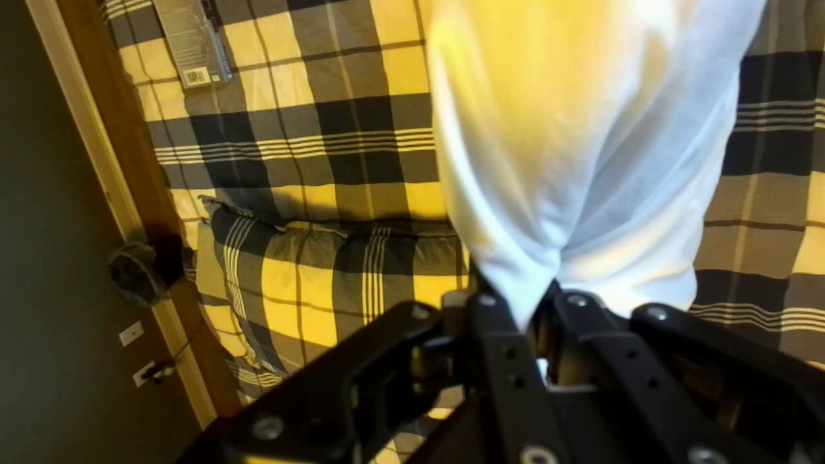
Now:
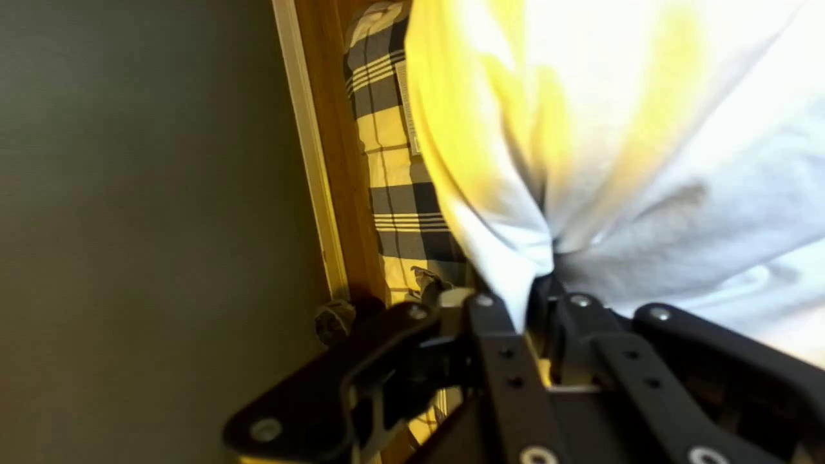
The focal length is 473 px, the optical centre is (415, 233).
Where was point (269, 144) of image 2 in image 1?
[9, 69]
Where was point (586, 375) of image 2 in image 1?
on the gripper
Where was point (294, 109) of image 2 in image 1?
[37, 26]
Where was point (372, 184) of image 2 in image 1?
[147, 118]
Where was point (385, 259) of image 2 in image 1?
[173, 191]
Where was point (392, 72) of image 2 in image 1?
[149, 2]
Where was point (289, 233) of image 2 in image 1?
[58, 175]
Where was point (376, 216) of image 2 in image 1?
[157, 150]
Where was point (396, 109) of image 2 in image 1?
[160, 41]
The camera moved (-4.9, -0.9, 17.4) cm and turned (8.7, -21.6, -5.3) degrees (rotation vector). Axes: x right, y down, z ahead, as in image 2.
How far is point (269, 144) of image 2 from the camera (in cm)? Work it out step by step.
Same point in image 1: (9, 69)
Lens distortion: small
Without the rotation = (9, 69) rotated by (-8.7, 21.6, 5.3) degrees = (270, 148)
Shift in y = 148 - 144 = 4 px, too small to triangulate
Depth by eye: about 219.4 cm
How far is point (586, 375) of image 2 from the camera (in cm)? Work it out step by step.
Same point in image 1: it moves with the camera, so can't triangulate
Depth by eye: about 10.9 cm
